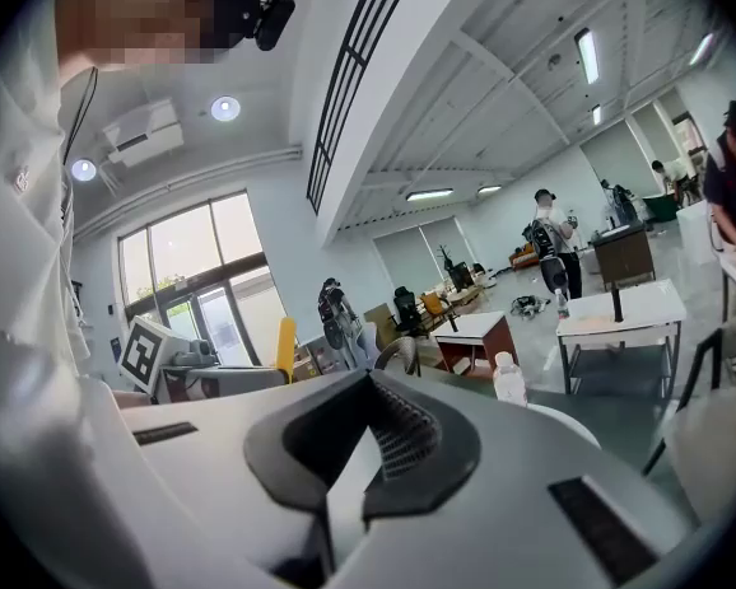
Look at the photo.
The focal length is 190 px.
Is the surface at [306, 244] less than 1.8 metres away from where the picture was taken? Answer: No.
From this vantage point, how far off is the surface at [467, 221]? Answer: 5.35 metres.
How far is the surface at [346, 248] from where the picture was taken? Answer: 4.31 metres.
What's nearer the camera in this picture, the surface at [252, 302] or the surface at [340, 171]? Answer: The surface at [340, 171].
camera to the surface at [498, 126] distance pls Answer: 1.96 metres.
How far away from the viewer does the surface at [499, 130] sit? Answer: 2.06 metres.
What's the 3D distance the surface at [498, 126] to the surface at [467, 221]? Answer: 3.59 metres.
